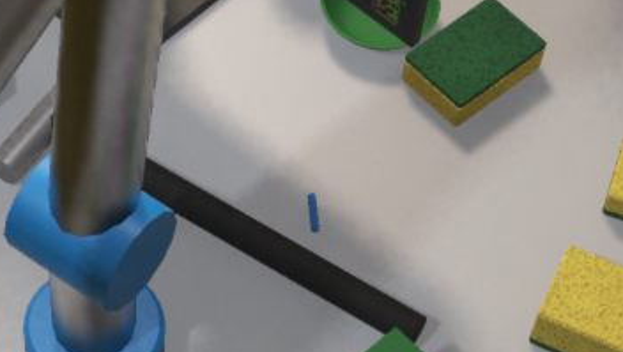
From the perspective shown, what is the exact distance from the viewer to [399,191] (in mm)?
1380

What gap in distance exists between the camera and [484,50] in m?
1.420

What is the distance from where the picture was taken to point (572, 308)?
1291mm

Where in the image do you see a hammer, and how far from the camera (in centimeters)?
(225,229), 132.6 centimeters

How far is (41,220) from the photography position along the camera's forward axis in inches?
44.53

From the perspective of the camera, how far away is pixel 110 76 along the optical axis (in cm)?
101.4

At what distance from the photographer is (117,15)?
3.206 ft
